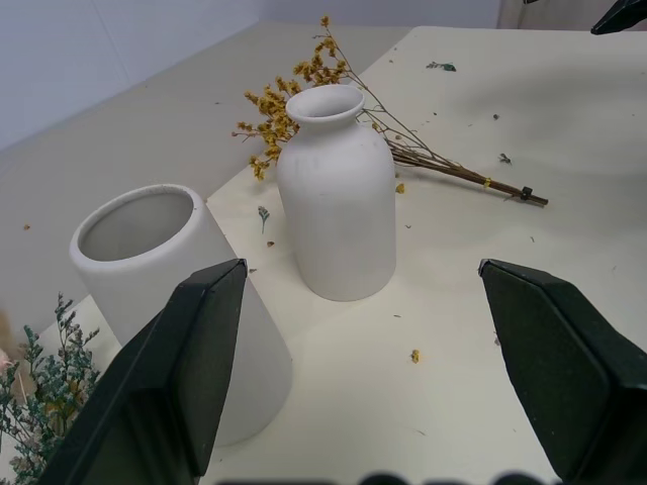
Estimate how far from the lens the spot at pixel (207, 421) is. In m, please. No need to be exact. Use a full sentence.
The range from the camera to the spot at pixel (207, 421) is 0.07m.

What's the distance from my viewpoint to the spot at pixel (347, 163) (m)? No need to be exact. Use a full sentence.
The depth of the spot at pixel (347, 163) is 0.22m.

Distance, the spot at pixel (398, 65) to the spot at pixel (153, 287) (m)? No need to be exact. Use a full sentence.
A straight line from the spot at pixel (398, 65) to the spot at pixel (153, 287) would be 0.57m long.

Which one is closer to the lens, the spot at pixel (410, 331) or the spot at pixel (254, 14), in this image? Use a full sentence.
Comparing the spot at pixel (410, 331) with the spot at pixel (254, 14), the nearer to the camera is the spot at pixel (410, 331).

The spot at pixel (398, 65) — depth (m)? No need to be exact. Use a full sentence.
From the lens, the spot at pixel (398, 65) is about 0.61m away.

